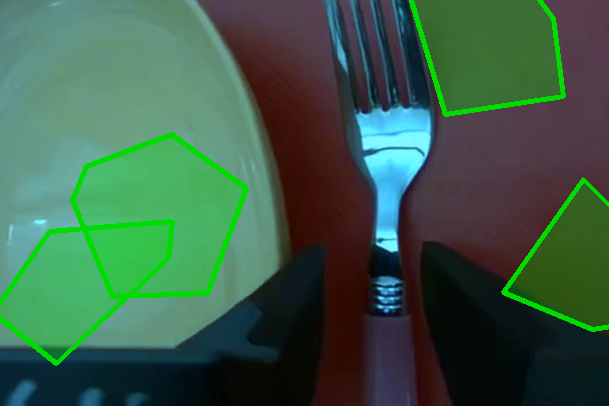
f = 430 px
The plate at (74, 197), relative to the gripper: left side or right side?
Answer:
left
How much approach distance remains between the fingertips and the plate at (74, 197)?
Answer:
7.3 cm
